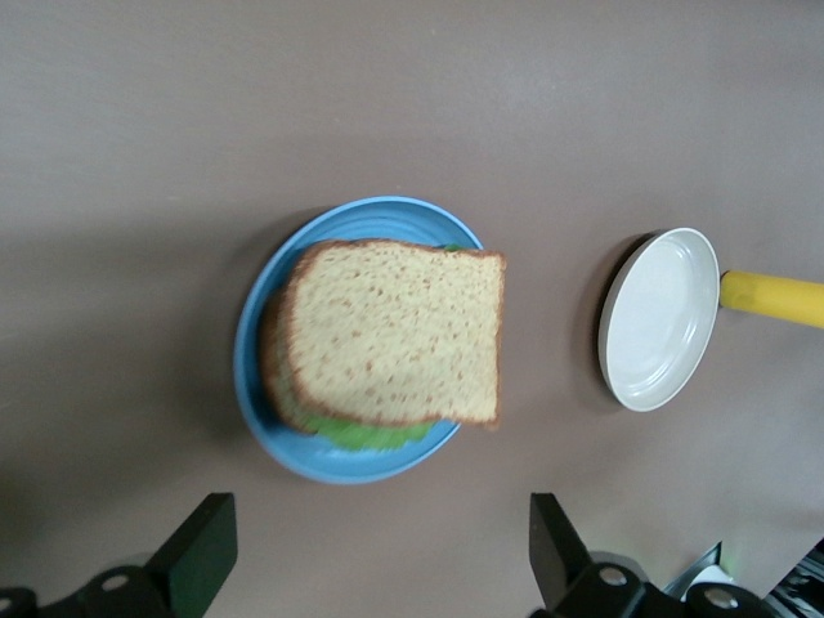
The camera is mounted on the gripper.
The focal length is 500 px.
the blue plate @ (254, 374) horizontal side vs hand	left
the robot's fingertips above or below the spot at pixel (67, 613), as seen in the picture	above
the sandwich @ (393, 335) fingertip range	12.2 cm
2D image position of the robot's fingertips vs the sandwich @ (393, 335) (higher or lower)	lower
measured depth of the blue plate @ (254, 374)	30.5 cm
